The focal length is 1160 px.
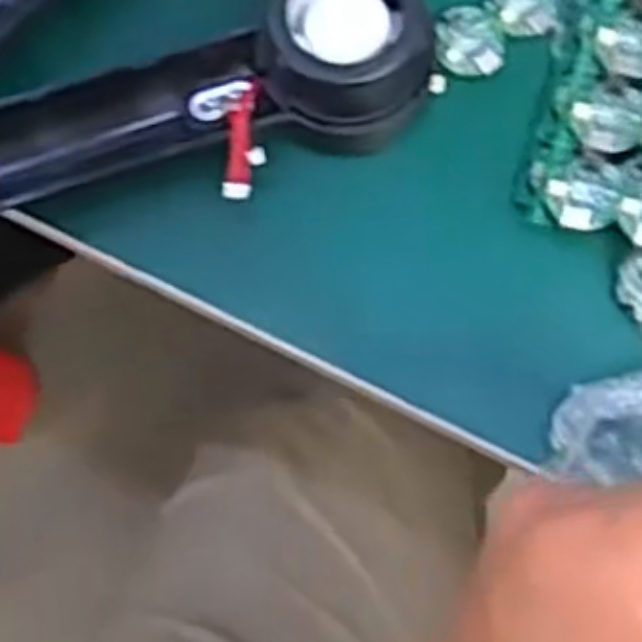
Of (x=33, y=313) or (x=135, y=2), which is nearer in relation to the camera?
(x=135, y=2)

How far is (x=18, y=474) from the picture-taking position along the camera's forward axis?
1.040 meters

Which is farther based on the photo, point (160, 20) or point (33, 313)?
point (33, 313)

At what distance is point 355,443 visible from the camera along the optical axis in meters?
0.612

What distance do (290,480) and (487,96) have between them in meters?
0.261

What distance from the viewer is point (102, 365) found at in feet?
3.790

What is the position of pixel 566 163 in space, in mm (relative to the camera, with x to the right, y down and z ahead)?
(81, -52, 379)

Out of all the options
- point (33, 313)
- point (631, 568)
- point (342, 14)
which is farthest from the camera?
point (33, 313)

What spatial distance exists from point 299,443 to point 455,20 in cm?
27.7

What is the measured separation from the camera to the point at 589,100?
1.245 feet

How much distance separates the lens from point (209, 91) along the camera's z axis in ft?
1.276

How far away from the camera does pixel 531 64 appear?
1.306 ft

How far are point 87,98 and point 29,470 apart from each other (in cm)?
72.0

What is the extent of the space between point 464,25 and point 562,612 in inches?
8.80

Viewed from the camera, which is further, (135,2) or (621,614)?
(135,2)

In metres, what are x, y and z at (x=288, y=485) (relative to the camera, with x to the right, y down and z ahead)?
(-0.016, 0.082, 0.597)

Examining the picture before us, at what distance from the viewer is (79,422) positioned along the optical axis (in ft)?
3.798

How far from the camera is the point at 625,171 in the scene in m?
0.373

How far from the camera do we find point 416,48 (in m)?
0.360

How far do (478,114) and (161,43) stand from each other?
0.116 meters

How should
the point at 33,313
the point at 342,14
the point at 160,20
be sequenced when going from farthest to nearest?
the point at 33,313, the point at 160,20, the point at 342,14

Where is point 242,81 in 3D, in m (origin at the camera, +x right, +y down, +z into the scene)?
(-0.027, -0.081, 0.389)
